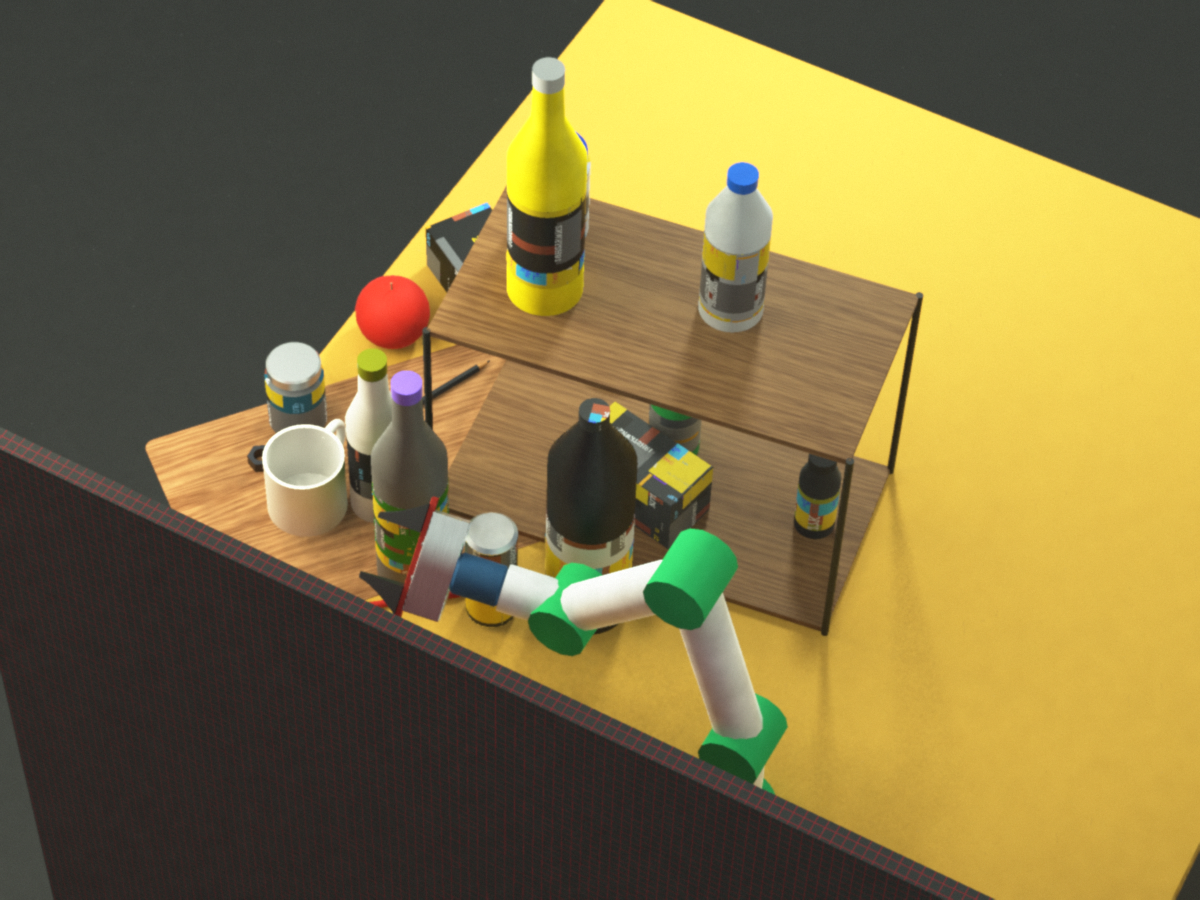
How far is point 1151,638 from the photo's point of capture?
3.08 m

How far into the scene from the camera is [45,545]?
8.800ft

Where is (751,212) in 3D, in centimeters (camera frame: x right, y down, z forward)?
(14.3, -22.5, 283.6)

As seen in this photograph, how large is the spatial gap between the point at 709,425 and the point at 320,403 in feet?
1.37

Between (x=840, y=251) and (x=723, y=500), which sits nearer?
(x=723, y=500)

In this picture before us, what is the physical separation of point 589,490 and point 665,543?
26.0 cm

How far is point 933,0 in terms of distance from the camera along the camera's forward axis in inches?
184.41

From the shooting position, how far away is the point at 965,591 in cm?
311.6

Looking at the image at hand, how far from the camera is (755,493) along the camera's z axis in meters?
3.18

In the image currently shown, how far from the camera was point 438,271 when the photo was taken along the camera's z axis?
3.35 meters

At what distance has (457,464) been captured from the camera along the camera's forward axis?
319.2 cm

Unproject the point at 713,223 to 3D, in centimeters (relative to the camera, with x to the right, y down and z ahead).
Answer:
(10.8, -21.5, 285.2)

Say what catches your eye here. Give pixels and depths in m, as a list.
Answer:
- jar (295, 387): 3.144 m

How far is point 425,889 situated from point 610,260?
659 mm

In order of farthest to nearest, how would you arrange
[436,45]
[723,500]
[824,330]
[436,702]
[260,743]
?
[436,45]
[723,500]
[824,330]
[260,743]
[436,702]

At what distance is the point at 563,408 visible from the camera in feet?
10.64

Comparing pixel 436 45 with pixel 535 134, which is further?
pixel 436 45

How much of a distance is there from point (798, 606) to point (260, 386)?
51.00 inches
